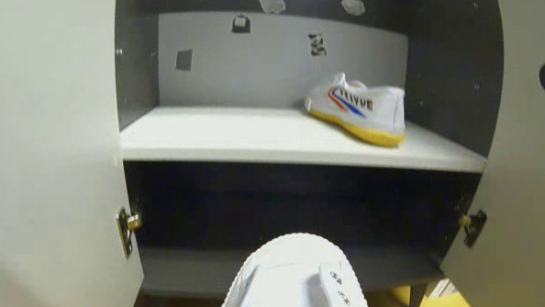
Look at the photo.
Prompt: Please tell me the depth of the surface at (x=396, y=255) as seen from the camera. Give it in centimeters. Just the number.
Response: 41.5

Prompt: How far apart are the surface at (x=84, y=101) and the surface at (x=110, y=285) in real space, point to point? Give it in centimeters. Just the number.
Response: 19.6

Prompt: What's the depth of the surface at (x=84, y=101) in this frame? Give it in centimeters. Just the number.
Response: 19.0

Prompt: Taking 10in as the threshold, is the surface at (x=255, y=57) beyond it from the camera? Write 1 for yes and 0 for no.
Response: 1

